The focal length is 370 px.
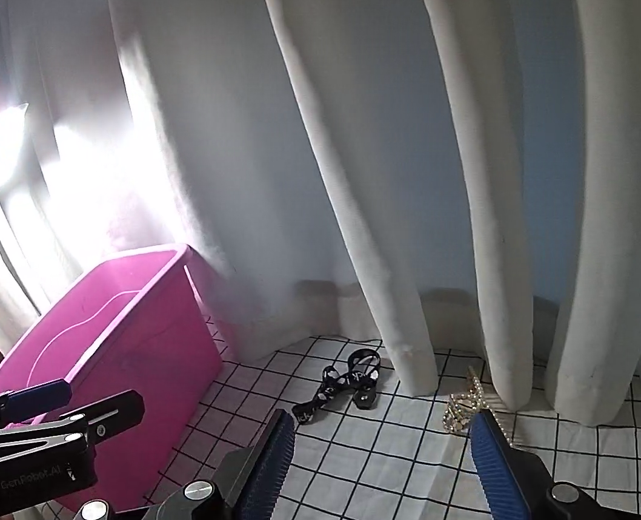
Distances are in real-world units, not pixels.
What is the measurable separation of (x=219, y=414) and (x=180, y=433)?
0.196 ft

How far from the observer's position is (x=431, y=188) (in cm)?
34.7

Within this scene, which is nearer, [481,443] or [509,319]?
[481,443]

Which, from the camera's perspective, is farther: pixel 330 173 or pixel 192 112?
pixel 192 112

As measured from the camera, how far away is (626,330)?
0.704ft

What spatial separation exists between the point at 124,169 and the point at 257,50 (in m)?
0.303

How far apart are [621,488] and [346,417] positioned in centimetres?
30.3

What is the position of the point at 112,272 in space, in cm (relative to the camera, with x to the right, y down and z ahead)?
(-34.0, 0.4, 54.1)

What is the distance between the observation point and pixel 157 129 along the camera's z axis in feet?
1.176

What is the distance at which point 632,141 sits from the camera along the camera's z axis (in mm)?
156

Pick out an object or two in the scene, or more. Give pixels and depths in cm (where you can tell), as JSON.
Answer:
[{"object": "pale beaded chain", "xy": [463, 407]}, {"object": "pink tub", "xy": [108, 338], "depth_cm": 31.6}]

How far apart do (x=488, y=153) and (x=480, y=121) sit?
22 millimetres

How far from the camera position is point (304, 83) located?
25.5 centimetres

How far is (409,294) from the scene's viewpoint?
0.328 metres

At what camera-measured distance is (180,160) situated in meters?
0.374

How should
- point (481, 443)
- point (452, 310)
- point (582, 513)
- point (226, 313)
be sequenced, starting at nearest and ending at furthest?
point (582, 513)
point (481, 443)
point (452, 310)
point (226, 313)

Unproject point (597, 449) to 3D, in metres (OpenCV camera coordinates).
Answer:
(0.266, 0.174, 0.250)

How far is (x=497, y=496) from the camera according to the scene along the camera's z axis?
0.243 feet
